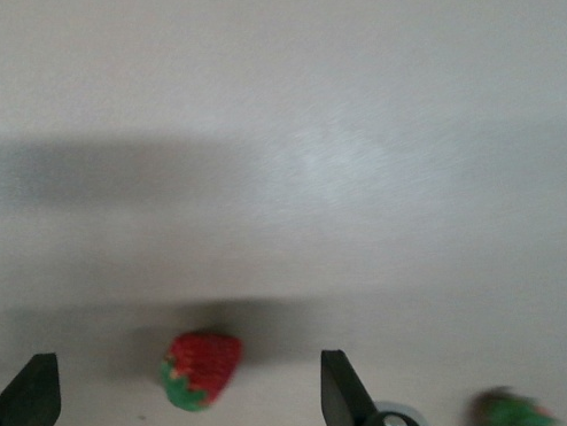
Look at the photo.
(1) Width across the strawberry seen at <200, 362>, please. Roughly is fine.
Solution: 0.03 meters
